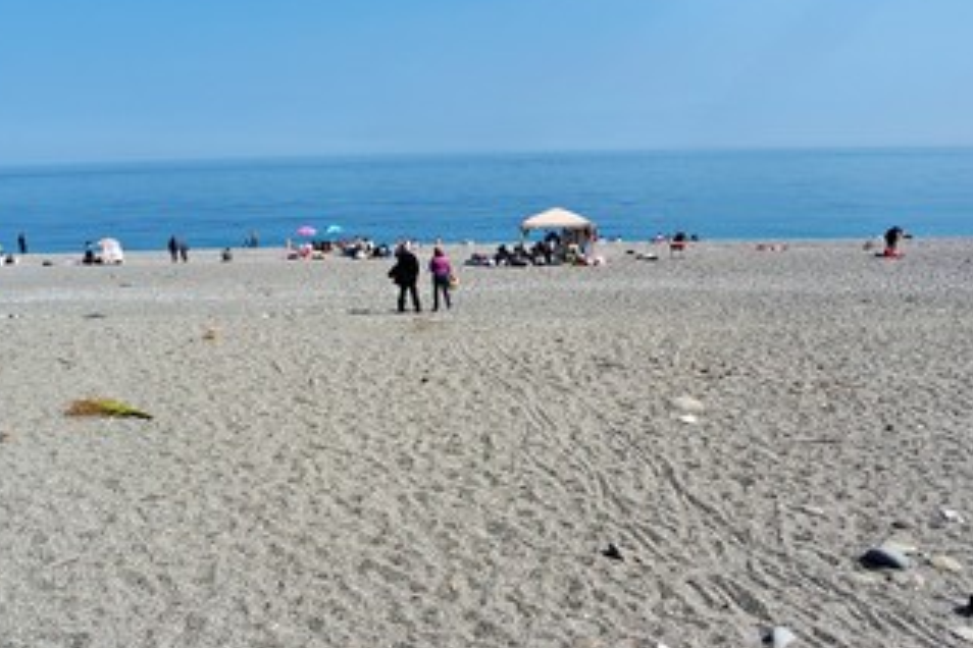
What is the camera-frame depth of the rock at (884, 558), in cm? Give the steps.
Edges: (859, 557), (911, 559)
True size across the view ~ 41.0 cm
Size in pixels = sqrt((911 - 859)**2 + (559 - 557)**2) = 52 px
Focal length ~ 940 px
Distance from the camera = focal length * true size / size in pixels = 940 * 41.0 / 52 = 741.2 cm
